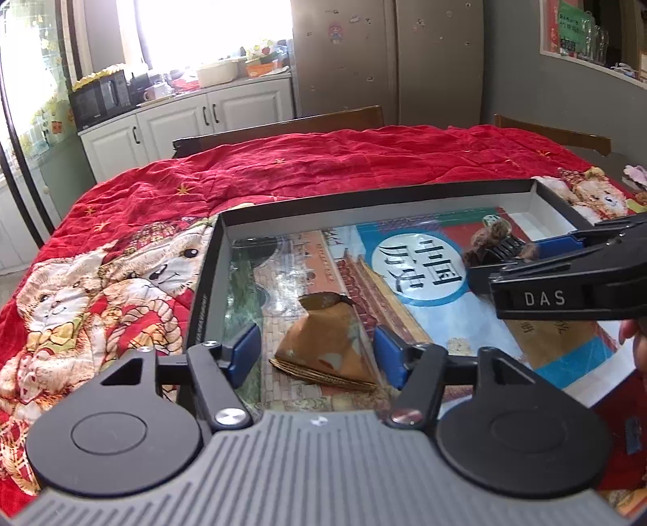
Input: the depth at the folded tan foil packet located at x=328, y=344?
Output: Somewhere near 5.6 inches.
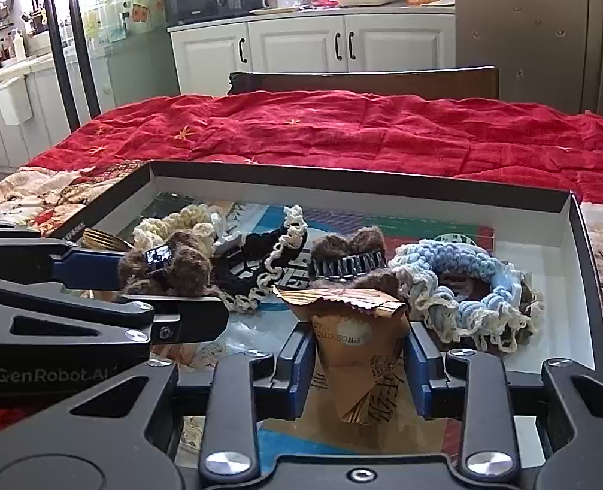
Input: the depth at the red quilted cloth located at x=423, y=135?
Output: Somewhere near 16.6 inches.
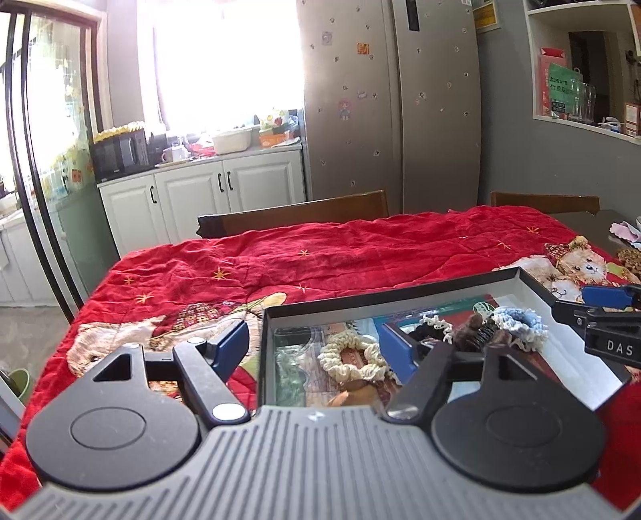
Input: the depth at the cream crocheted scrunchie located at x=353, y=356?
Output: Somewhere near 10.8 inches.
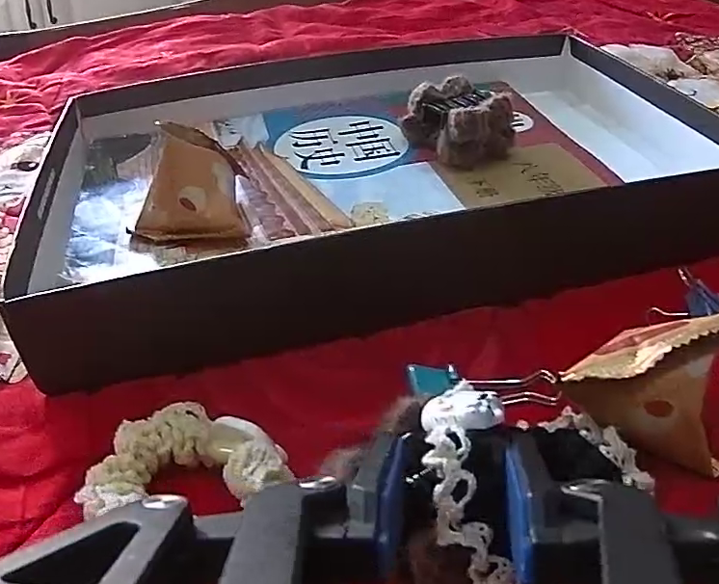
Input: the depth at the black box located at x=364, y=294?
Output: Somewhere near 9.8 inches.
